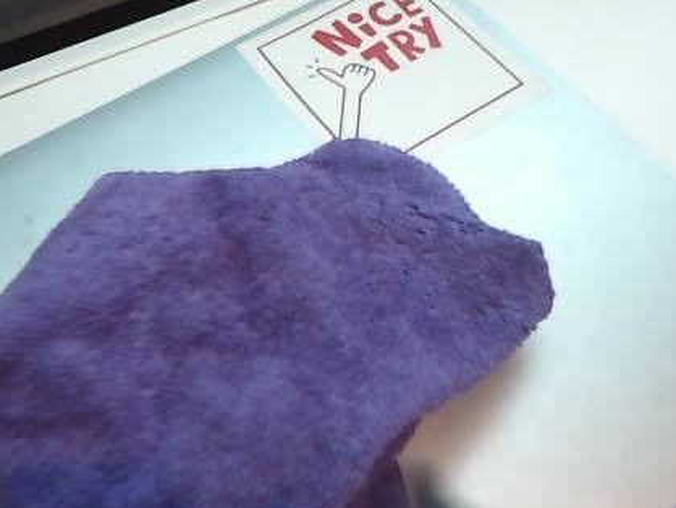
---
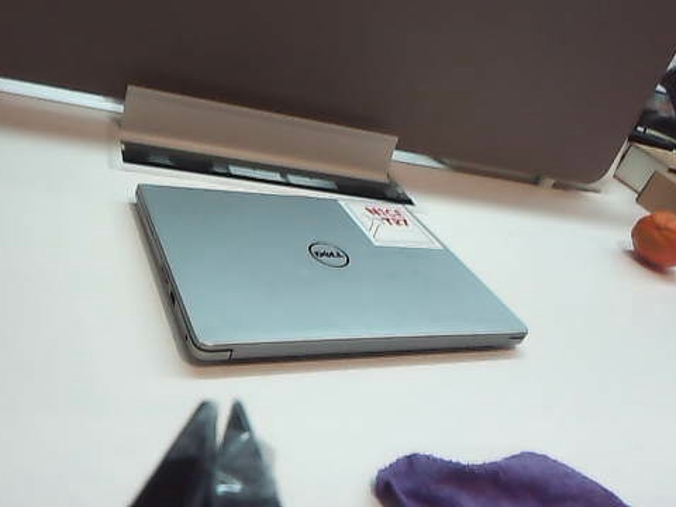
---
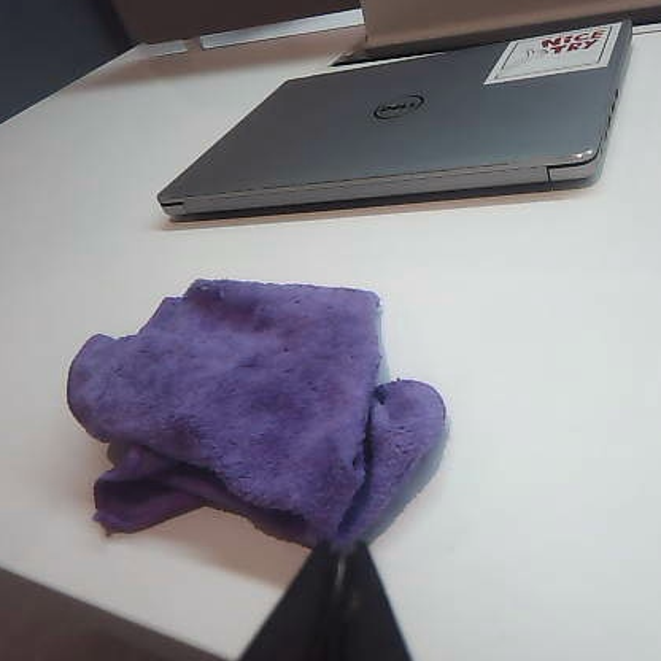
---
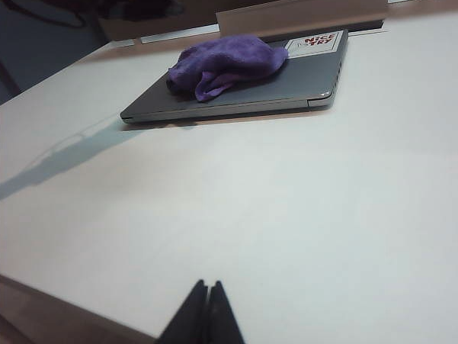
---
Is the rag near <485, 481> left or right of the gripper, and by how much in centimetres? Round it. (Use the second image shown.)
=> right 13 centimetres
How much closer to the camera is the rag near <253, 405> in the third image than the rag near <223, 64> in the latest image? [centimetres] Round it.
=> 20 centimetres
